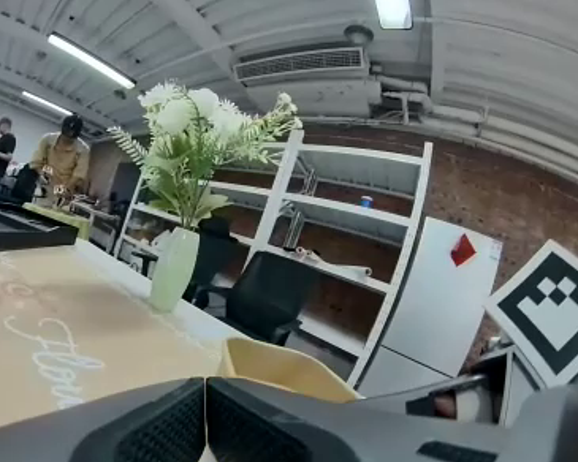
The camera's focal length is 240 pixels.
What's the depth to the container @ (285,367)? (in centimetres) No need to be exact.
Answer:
22 cm
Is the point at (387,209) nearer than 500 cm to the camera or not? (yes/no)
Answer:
yes
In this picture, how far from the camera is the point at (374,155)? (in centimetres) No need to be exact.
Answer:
173 cm
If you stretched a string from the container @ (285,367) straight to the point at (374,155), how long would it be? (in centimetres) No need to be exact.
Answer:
175 cm
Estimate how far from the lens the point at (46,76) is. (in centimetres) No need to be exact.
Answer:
247 cm
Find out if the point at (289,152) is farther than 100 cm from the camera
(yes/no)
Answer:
yes
